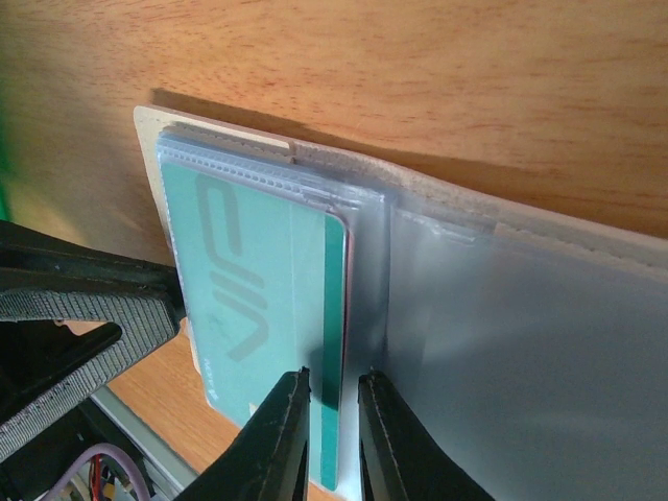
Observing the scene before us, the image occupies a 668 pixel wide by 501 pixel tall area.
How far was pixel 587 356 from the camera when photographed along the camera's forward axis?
64 millimetres

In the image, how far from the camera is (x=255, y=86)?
0.287ft

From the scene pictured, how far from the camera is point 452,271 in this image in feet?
0.236

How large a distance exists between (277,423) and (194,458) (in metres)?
0.193

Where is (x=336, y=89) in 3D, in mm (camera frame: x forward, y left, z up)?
(75, -1, 29)

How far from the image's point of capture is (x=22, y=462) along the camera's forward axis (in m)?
0.310

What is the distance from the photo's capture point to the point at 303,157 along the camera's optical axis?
3.28 inches

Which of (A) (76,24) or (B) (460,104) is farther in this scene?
(A) (76,24)

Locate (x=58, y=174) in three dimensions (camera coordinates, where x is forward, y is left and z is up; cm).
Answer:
(18.9, 12.7, 3.4)

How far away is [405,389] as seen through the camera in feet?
0.291

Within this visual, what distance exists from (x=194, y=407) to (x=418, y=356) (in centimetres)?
14.7

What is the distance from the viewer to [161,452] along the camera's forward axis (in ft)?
0.908

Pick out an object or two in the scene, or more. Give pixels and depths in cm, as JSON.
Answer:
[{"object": "teal credit card", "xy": [251, 291], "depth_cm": 10.0}]

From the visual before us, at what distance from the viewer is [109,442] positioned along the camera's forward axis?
319 mm

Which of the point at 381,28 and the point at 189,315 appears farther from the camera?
the point at 189,315

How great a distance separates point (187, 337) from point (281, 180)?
0.359 feet

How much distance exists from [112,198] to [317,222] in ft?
0.387
